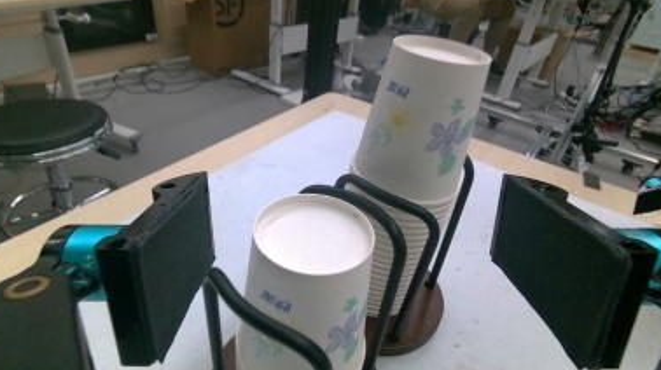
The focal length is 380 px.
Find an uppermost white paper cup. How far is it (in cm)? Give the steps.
Pixel: (411, 150)
Edge pixels: (374, 101), (471, 133)
Span in pixels = √((471 − 374)² + (133 − 101)²) = 102 px
Real span ≈ 5.6 cm
Distance = focal length × real span / span in pixels = 380 × 5.6 / 102 = 20.9 cm
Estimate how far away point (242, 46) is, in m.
2.425
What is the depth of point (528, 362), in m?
0.277
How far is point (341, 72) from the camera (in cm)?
254.1
